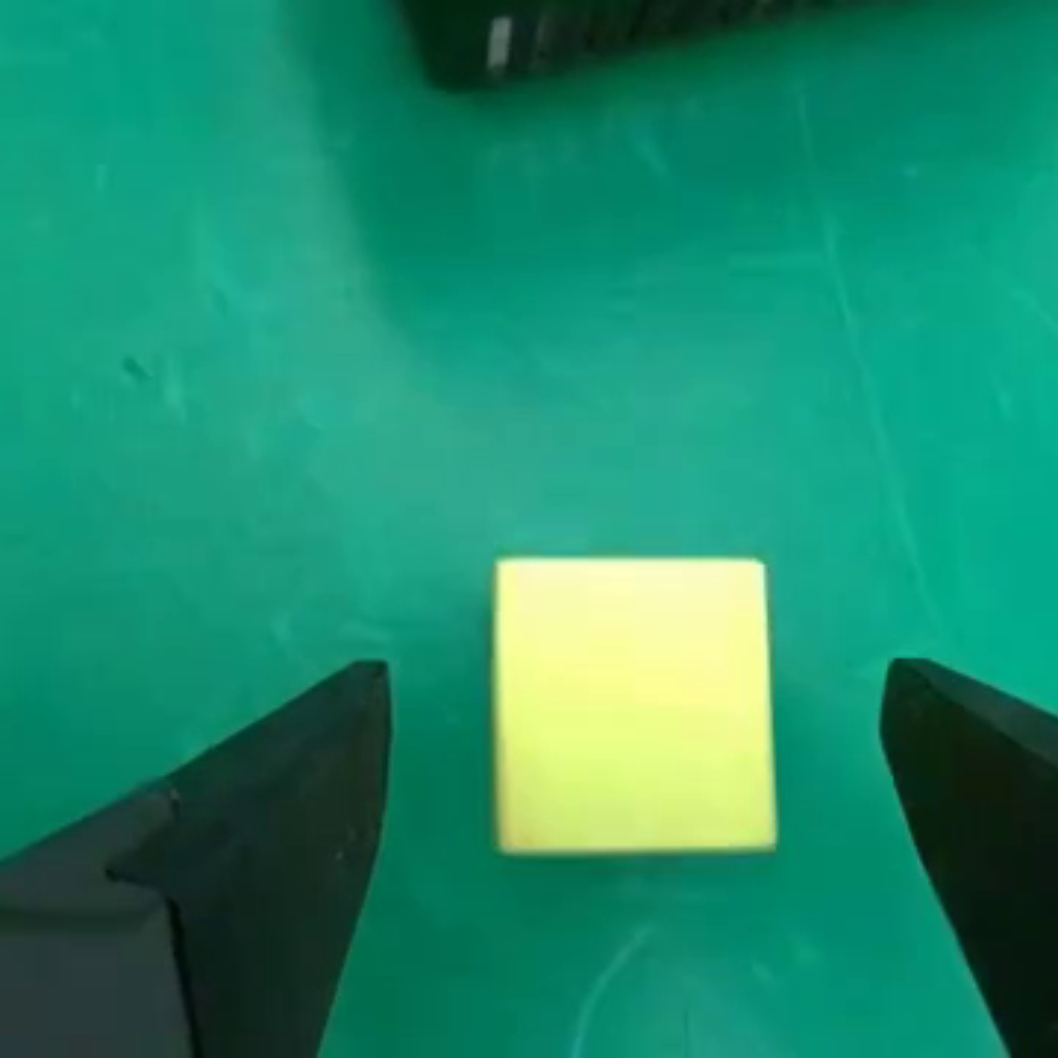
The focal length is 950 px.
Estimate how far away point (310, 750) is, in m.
0.08
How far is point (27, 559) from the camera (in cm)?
11.7
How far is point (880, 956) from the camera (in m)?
0.12
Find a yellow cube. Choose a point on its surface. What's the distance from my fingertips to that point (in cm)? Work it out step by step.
Where the fingertips would meet: pixel (640, 700), depth ≈ 10.9 cm
Yellow cube: pixel (633, 703), depth ≈ 10.9 cm
Forward = object depth - fingertip depth = 10.9 - 10.9 = 0.0 cm
Right of the fingertips ≈ -0.1 cm
Down from the fingertips ≈ 0.0 cm
Total distance = √(forward² + right² + down²) = √(0.0² + (-0.1)² + 0.0²) = 0.1 cm
